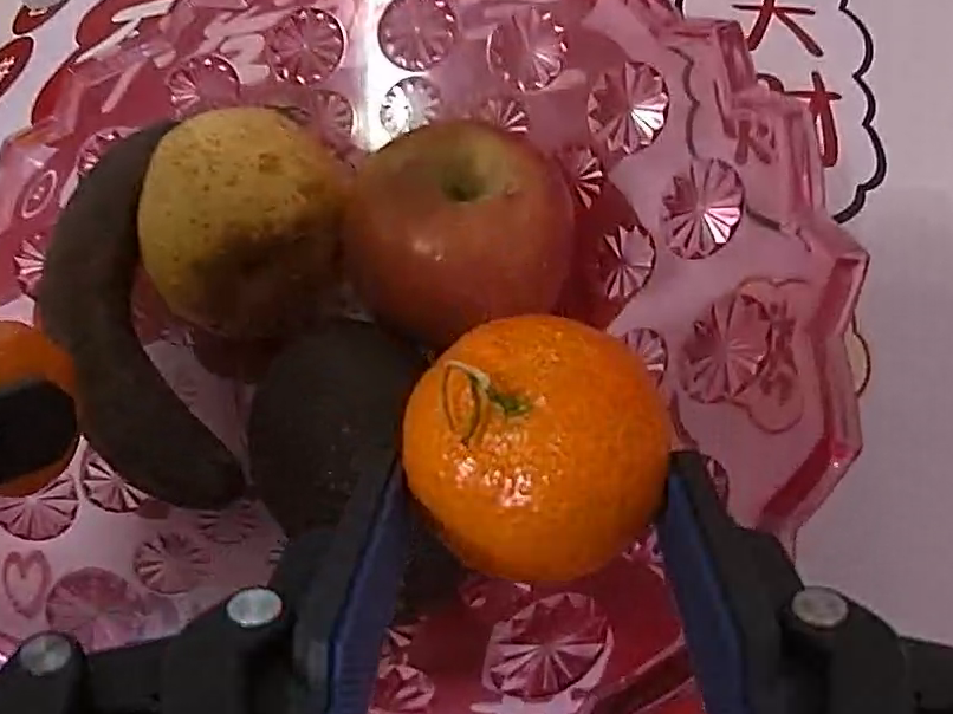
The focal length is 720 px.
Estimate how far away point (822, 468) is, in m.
0.13
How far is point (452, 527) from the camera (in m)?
0.11
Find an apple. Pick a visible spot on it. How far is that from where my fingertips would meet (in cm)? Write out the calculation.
Where the fingertips would meet: at (539, 479), depth ≈ 12.9 cm
Apple: at (455, 232), depth ≈ 18.2 cm
Ahead = object depth - fingertip depth = 18.2 - 12.9 = 5.3 cm
Right of the fingertips ≈ -2.1 cm
Down from the fingertips ≈ -4.9 cm
Total distance = sqrt(ahead^2 + right^2 + down^2) = sqrt(5.3^2 + (-2.1)^2 + (-4.9)^2) = 7.5 cm
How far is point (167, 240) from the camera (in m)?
0.18
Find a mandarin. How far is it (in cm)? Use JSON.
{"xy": [533, 446], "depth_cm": 10.1}
